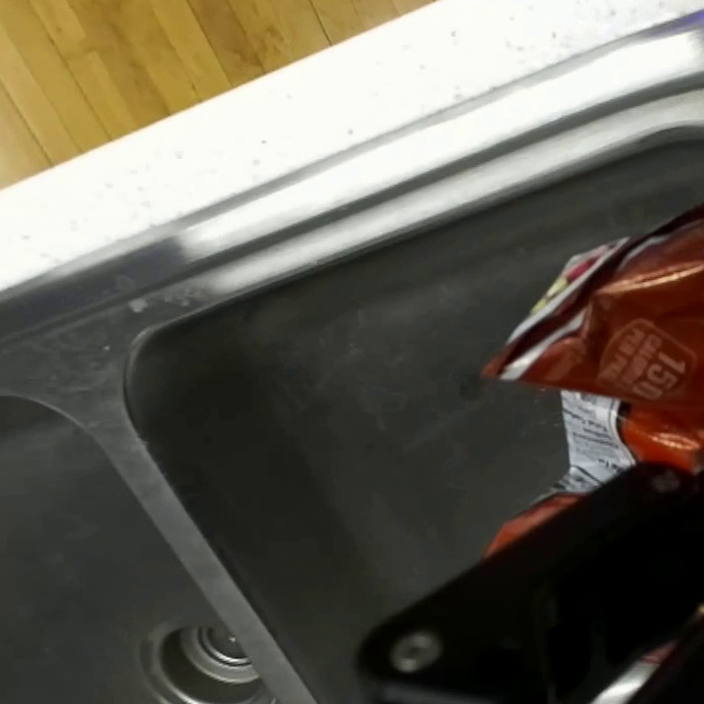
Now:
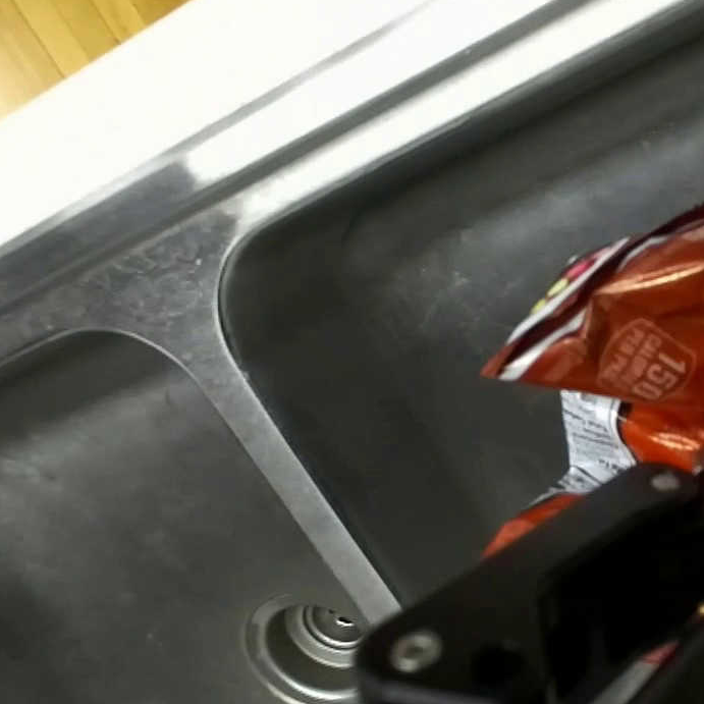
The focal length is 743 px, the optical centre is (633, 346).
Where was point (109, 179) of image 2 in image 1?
[30, 275]
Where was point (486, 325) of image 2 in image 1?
[375, 390]
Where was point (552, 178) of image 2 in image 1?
[441, 271]
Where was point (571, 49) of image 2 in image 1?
[436, 208]
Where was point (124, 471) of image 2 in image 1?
[29, 497]
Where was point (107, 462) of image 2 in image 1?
[12, 488]
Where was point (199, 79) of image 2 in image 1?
[116, 203]
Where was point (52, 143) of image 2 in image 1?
out of view
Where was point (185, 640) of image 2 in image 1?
[80, 655]
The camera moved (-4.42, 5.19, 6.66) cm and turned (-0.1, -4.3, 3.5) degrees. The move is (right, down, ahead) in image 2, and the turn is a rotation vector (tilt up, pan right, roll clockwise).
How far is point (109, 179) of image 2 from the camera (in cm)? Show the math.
In image 1: (30, 275)
Lens distortion: small
Without the rotation = (30, 275) rotated by (0.1, 4.3, -3.5) degrees = (114, 311)
Shift in y = 311 - 179 = 132 px
Pixels from centre = 311 - 346 = -35 px
Depth = (focal length × move down - pixels from centre × move ahead) / shift = (743 × 5.19 - (-35) × 6.66) / 132 = (3856.17 - (-233.1)) / 132 = 4089.27 / 132 = 31.0 cm
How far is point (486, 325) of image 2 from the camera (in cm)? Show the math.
In image 1: (375, 390)
Lens distortion: small
Without the rotation = (375, 390) rotated by (0.1, 4.3, -3.5) degrees = (439, 401)
Shift in y = 401 - 325 = 76 px
Pixels from centre = 401 - 346 = 55 px
Depth = (focal length × move down - pixels from centre × move ahead) / shift = (743 × 5.19 - 55 × 6.66) / 76 = (3856.17 - 366.3) / 76 = 3489.87 / 76 = 45.9 cm
